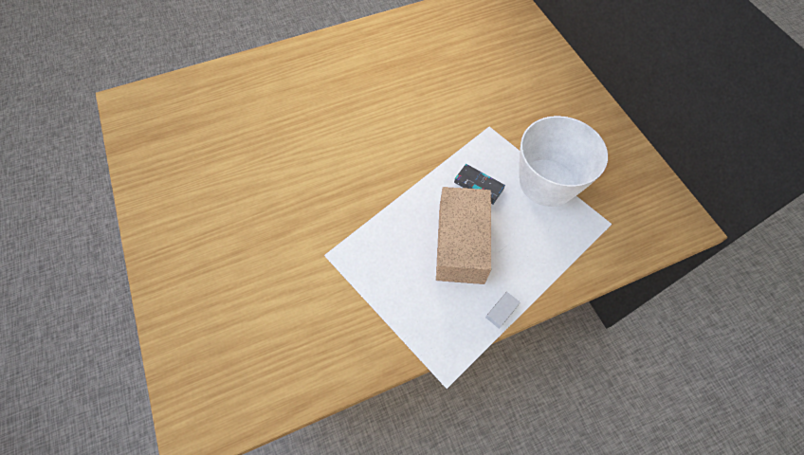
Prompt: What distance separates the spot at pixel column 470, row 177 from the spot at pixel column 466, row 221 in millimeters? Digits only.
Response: 153

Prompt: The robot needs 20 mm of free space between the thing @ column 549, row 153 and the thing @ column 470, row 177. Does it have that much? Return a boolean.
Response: True

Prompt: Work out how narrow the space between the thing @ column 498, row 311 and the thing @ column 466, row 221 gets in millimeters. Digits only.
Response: 42

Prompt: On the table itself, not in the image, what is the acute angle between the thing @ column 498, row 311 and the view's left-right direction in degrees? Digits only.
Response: 48

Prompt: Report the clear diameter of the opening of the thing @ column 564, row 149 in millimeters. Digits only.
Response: 168

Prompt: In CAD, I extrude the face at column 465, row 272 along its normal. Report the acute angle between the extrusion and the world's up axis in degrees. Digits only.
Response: 89

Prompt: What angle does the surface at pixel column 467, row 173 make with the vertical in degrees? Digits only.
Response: 90

